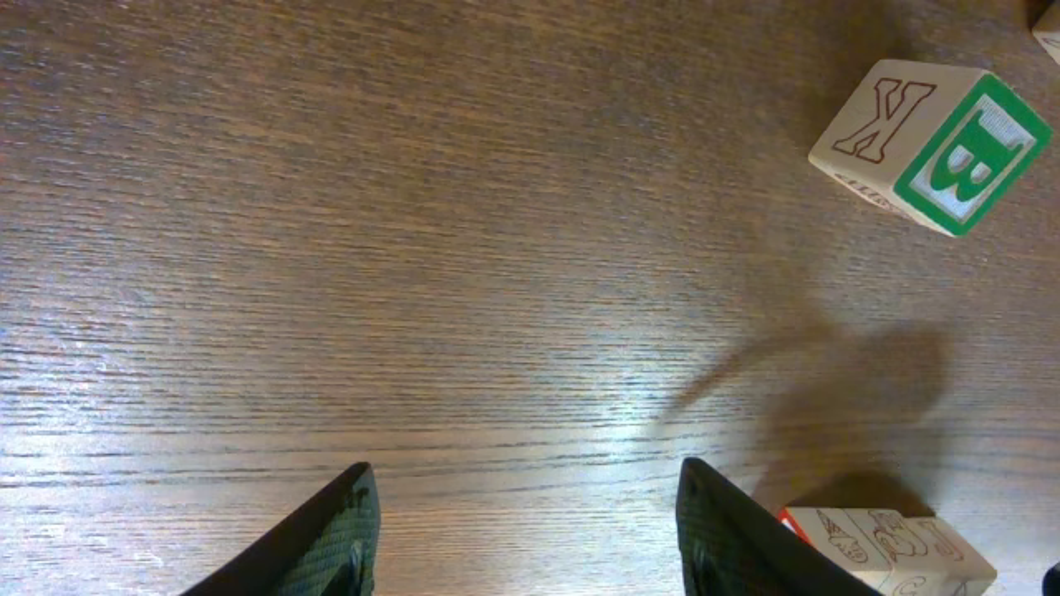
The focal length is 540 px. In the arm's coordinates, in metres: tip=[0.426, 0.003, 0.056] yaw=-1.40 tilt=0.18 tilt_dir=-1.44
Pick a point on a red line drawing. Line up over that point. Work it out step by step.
Red line drawing: at (855, 146)
Where the gripper would land: (487, 316)
Offset right in the picture ≈ 0.092 m
Offset up in the picture ≈ 0.048 m
Picture right, in the arm's axes = (cos(yaw), sin(yaw)) = (cos(-1.40), sin(-1.40)) = (0.170, -0.985)
Picture up, in the arm's axes = (-sin(yaw), cos(yaw)) = (0.985, 0.170)
Move = offset right × picture right + offset up × picture up = 0.092 × (0.170, -0.985) + 0.048 × (0.985, 0.170) = (0.063, -0.082) m
Target = tip + move = (0.426, 0.003) + (0.063, -0.082) = (0.489, -0.079) m
Distance to move = √(0.063² + (-0.082)²) = 0.103 m
Lined up before the move (within 0.02 m)? 0.103 ≥ 0.02, so no
